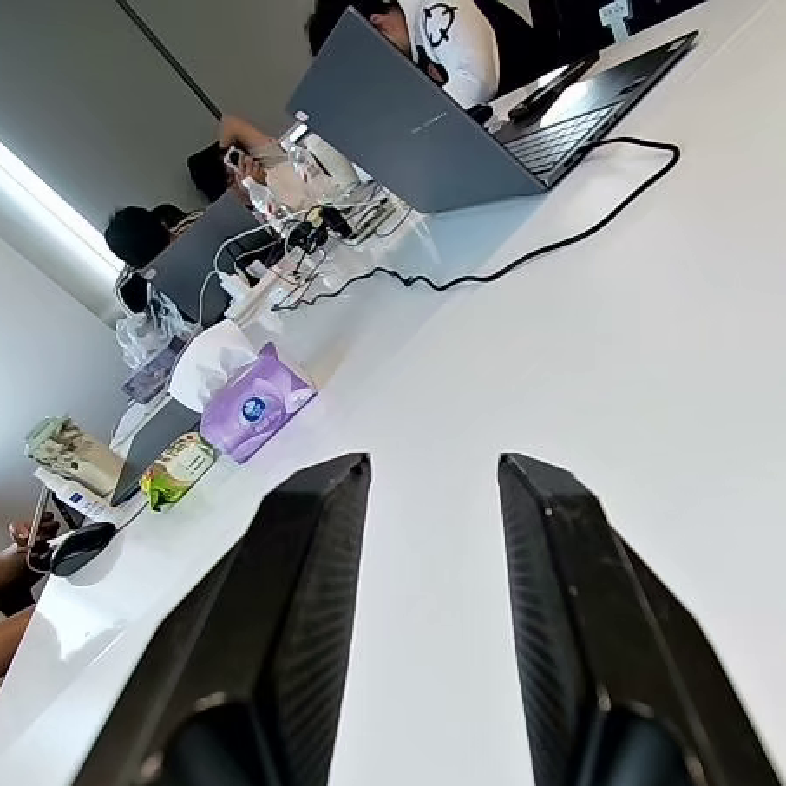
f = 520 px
> Quick one: depth of the tissue box at pixel (255, 406)? Measure in mm.
559 millimeters or so.
> Can u tell how long the tissue box at pixel (255, 406) is
Measure in mm.
113 millimeters.
> Does the tissue box at pixel (255, 406) have a width larger than 150 millimeters?
no
